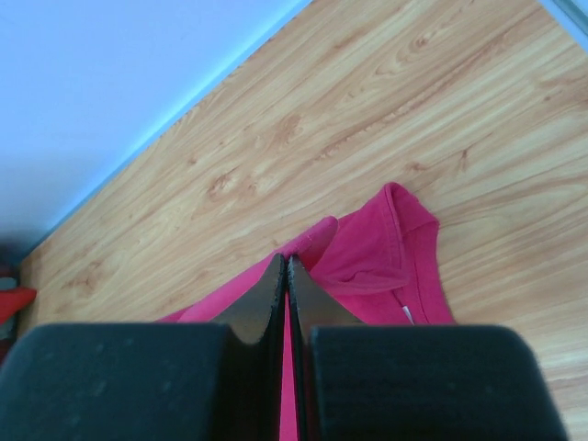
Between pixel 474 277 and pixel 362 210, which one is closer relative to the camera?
pixel 474 277

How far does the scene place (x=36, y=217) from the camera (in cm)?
70.6

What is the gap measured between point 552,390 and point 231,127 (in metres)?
0.411

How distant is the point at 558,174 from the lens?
0.248 m

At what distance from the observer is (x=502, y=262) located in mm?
256

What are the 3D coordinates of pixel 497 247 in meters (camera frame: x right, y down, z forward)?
(0.153, 0.021, 0.259)

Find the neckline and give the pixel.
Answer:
(404, 239)

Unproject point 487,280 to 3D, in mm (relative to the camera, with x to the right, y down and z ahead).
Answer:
(145, 45, 258)

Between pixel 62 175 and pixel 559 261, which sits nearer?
pixel 559 261

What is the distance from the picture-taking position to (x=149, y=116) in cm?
56.3

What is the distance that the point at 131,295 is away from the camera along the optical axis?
0.506 metres

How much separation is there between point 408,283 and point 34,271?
2.488 feet

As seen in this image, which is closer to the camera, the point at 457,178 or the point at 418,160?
the point at 457,178

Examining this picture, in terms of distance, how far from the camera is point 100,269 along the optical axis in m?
0.572

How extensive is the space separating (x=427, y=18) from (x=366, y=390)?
1.267ft

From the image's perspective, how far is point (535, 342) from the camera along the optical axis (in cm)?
23.4

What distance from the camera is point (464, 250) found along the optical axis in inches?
10.71

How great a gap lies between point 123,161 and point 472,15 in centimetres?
57.0
